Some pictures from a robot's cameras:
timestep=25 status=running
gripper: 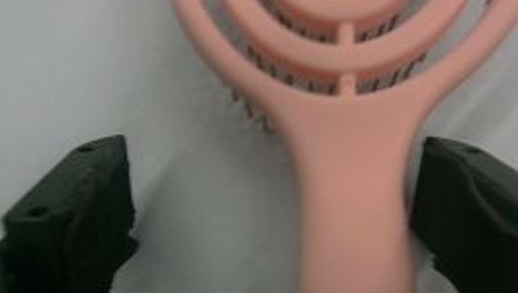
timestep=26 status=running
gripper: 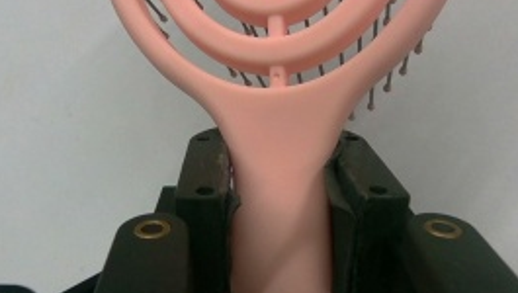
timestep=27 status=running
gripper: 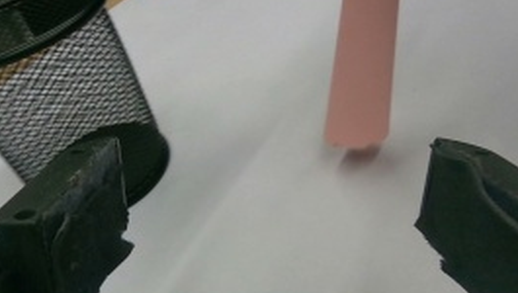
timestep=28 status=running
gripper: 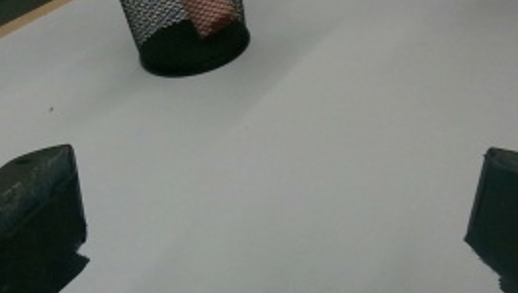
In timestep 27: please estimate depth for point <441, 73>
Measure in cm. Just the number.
26.6
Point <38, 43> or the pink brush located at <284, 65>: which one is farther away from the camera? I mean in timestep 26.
point <38, 43>
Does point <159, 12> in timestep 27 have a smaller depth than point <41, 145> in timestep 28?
nope
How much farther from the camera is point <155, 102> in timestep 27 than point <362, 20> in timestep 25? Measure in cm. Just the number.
22.2
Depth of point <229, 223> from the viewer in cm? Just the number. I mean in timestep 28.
18.6
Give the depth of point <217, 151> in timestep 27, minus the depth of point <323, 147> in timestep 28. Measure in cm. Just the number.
3.5
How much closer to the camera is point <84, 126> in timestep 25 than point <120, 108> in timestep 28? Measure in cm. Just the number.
16.4
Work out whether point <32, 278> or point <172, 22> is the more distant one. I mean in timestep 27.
point <172, 22>
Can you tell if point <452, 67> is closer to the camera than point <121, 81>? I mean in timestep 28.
yep
